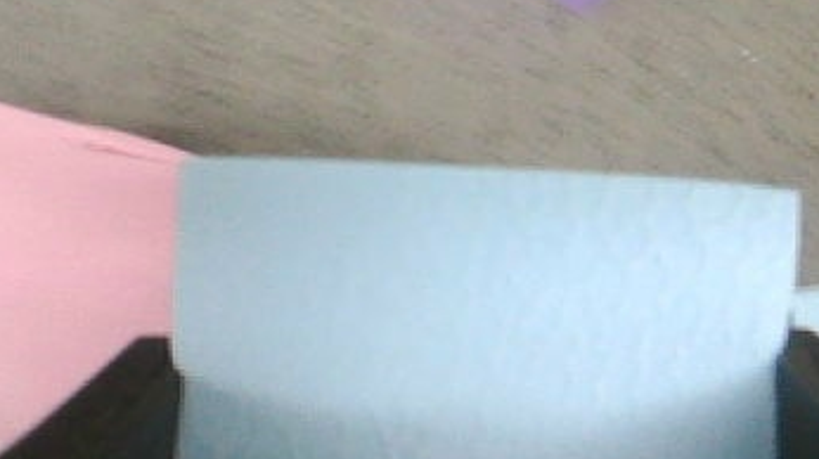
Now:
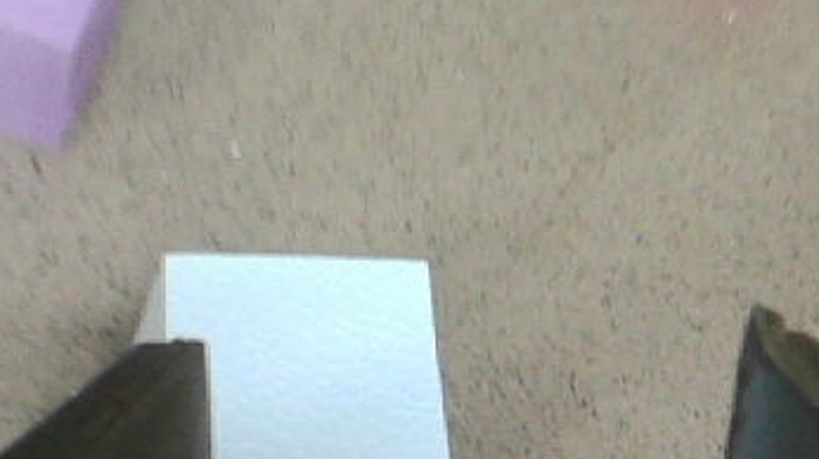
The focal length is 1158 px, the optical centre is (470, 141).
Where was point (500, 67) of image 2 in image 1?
out of view
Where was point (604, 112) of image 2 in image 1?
out of view
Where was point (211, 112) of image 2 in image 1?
[733, 9]
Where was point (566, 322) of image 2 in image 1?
out of view
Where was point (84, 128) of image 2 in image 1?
out of view
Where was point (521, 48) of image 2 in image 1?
out of view
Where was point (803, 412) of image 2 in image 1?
on the gripper
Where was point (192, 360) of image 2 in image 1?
on the gripper
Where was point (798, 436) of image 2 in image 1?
on the gripper
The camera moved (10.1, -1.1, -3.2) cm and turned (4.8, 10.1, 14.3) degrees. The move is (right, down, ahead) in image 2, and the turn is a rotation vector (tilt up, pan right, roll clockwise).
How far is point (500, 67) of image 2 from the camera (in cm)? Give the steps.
Match in image 1: out of view, so can't triangulate
Depth ≈ 47.0 cm
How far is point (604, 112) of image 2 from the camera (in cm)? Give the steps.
Match in image 1: out of view, so can't triangulate
Depth ≈ 47.8 cm
